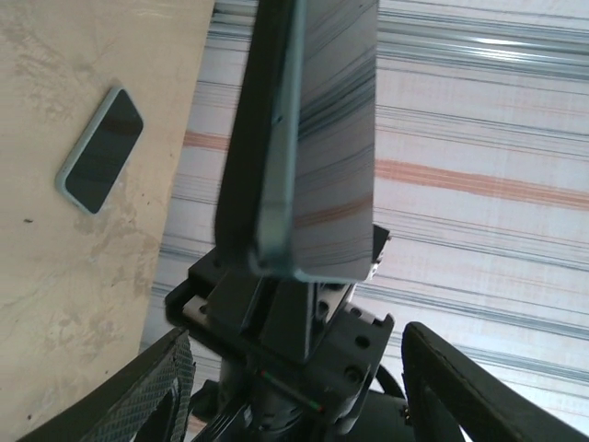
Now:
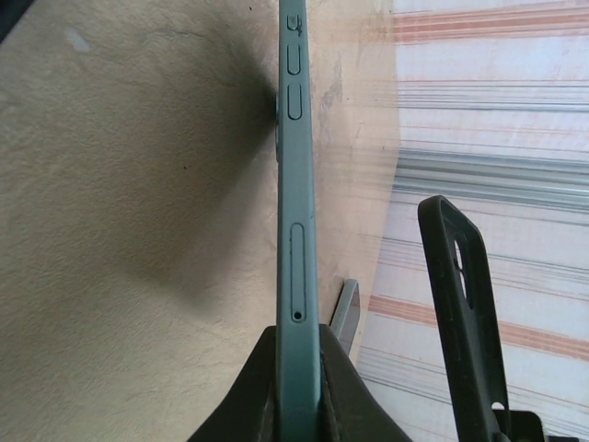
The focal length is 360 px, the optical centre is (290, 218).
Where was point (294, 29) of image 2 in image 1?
out of view
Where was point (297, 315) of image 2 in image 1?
out of view
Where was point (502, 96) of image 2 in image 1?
out of view
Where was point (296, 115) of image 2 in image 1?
out of view
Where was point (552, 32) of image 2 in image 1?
out of view
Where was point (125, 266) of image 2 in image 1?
out of view
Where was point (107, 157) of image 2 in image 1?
out of view
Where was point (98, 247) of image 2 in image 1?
out of view
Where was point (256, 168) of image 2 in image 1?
out of view
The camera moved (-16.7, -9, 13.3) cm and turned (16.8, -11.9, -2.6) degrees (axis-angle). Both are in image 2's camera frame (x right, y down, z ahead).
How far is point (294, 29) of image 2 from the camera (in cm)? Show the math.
Same point in image 1: out of view, so can't triangulate
Depth ≈ 9.7 cm
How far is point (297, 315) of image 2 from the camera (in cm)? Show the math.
Same point in image 1: out of view, so can't triangulate
Depth ≈ 7.0 cm
